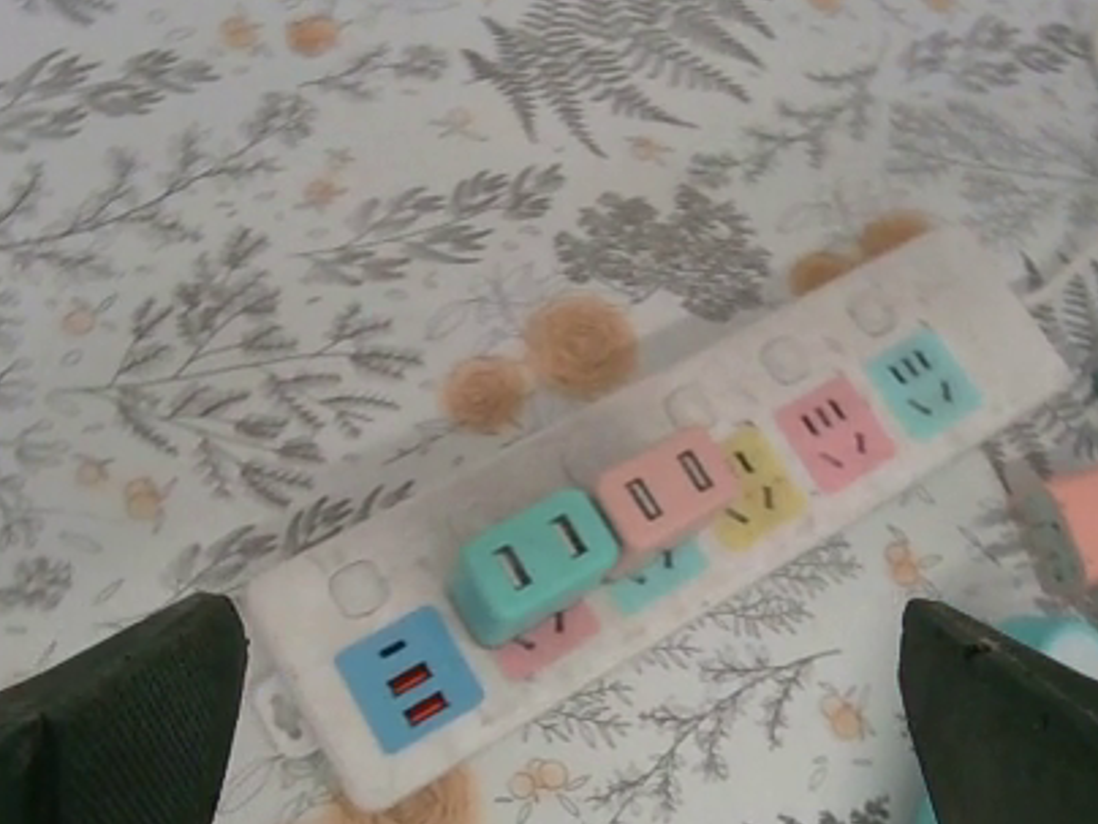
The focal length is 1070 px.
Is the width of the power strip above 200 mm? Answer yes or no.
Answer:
no
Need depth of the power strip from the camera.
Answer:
The depth is 386 mm.
